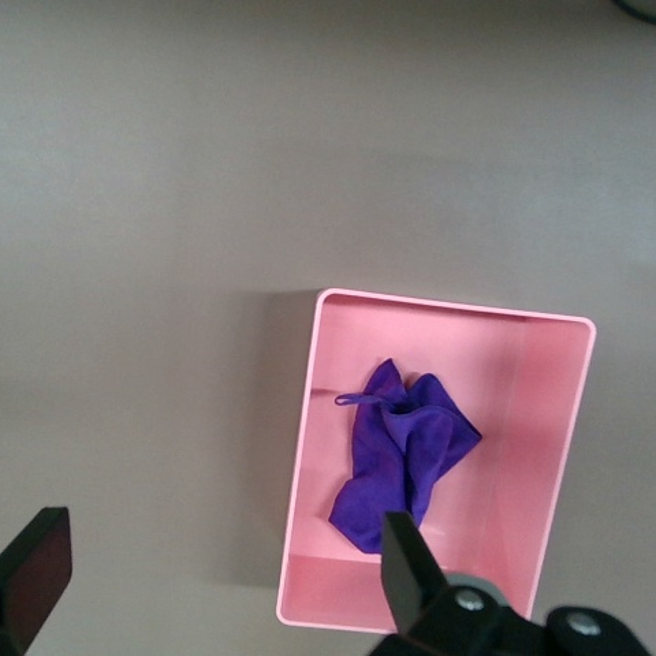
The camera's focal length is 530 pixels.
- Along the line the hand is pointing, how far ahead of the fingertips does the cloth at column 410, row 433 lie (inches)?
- 14.0 in.
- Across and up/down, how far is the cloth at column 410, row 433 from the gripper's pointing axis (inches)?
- 6.2 in to the right; 3.4 in down.
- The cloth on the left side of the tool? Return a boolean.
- False
